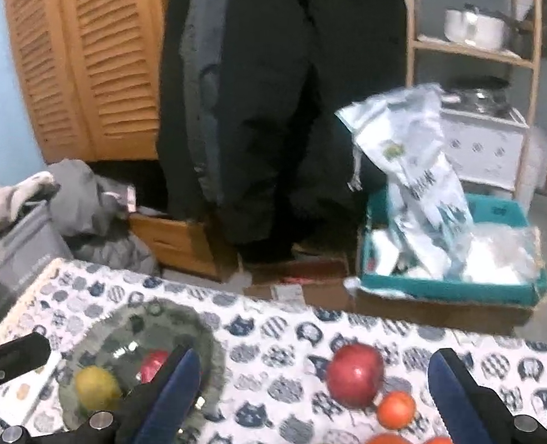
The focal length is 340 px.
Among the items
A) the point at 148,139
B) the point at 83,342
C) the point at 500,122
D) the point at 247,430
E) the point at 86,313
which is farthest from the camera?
the point at 148,139

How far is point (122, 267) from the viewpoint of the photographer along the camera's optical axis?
3.298 feet

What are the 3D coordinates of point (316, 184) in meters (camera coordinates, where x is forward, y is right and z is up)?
(0.714, 0.088, 0.080)

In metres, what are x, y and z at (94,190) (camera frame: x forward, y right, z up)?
(0.909, -0.523, 0.104)

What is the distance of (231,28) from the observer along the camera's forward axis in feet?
1.799

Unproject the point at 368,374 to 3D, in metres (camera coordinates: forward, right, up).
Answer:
(0.320, 0.097, -0.158)

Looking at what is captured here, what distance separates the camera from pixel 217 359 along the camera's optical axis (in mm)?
437

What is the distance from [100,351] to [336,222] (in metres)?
0.528

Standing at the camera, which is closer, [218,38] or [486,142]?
[218,38]

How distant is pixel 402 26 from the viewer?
0.729 m

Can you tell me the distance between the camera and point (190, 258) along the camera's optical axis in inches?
41.55

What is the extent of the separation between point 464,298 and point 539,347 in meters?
0.180

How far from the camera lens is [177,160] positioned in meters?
0.742

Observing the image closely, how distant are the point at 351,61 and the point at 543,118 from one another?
0.722 meters

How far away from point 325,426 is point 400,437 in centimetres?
9.3

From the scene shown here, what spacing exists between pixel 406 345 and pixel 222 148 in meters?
0.471

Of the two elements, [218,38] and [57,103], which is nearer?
[218,38]

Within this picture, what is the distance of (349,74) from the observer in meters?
0.583

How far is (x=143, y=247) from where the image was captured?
3.590ft

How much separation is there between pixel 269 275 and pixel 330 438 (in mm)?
636

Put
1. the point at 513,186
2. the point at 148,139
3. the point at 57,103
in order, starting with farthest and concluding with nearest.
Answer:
1. the point at 57,103
2. the point at 148,139
3. the point at 513,186

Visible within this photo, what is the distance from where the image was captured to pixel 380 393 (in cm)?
35.7
